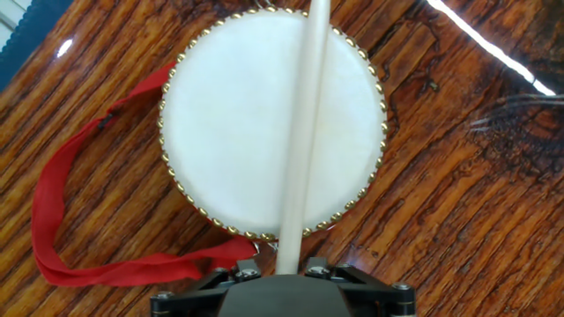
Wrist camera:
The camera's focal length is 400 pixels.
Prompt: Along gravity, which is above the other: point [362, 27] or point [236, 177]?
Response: point [236, 177]

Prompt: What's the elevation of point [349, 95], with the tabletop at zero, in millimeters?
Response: 114 millimeters

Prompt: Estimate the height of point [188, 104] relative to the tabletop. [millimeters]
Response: 114 millimeters

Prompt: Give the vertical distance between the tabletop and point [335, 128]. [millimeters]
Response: 115 millimeters

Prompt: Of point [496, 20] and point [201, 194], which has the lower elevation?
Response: point [496, 20]

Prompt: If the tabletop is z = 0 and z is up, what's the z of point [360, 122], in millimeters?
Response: 113 millimeters

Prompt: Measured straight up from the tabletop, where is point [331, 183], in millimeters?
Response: 114 millimeters

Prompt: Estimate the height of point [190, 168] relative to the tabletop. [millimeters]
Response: 114 millimeters

